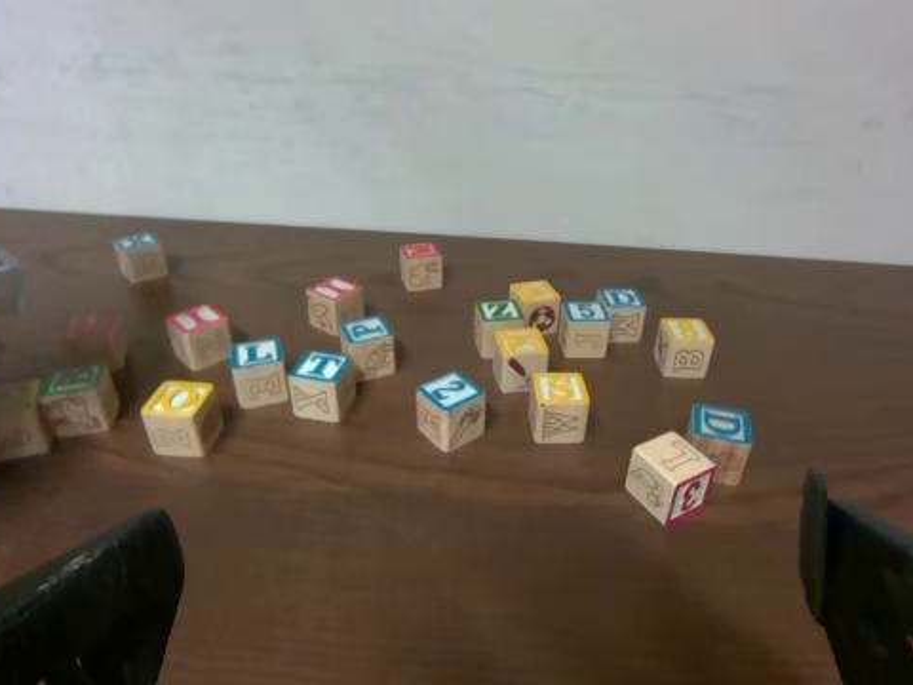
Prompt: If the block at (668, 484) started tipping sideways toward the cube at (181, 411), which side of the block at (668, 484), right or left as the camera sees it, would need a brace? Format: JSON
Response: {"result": "left"}

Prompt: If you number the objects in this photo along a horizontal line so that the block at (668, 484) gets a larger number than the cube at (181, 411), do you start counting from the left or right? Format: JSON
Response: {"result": "left"}

